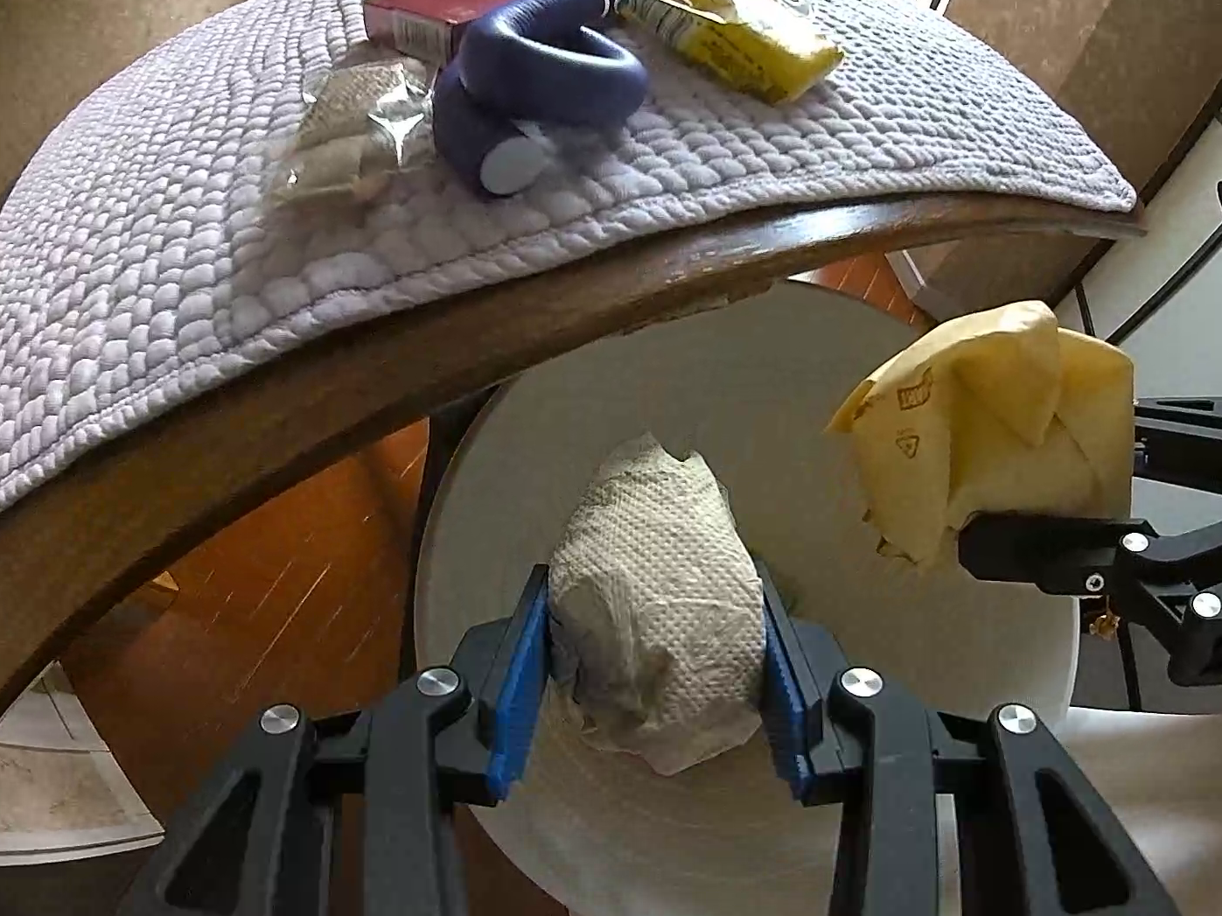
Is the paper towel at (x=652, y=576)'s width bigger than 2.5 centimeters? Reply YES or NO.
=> YES
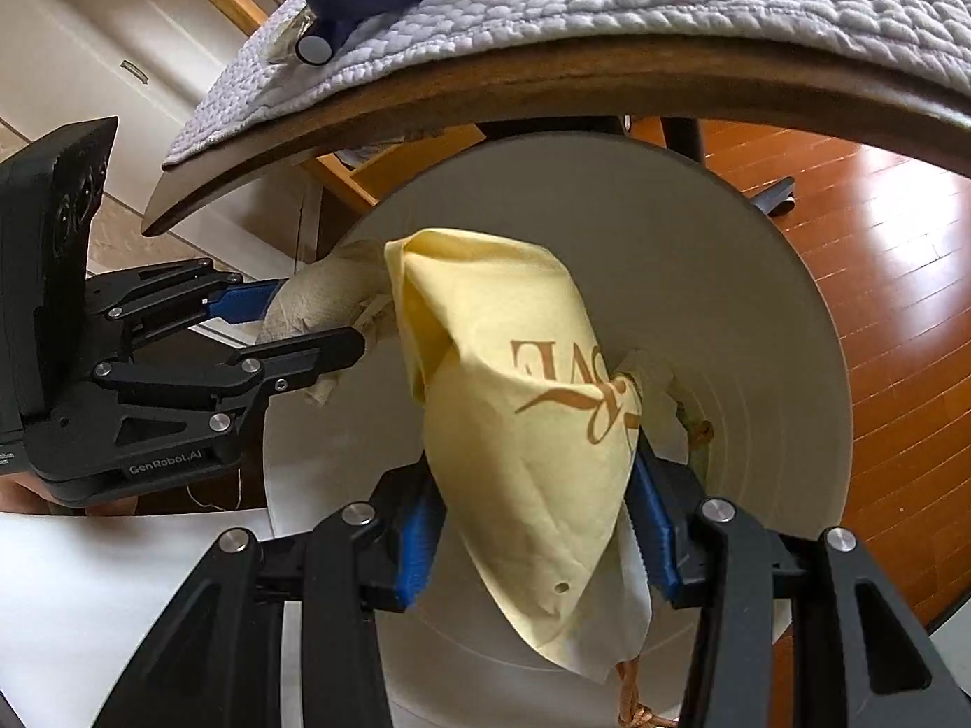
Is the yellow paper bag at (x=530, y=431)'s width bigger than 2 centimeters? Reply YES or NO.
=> YES
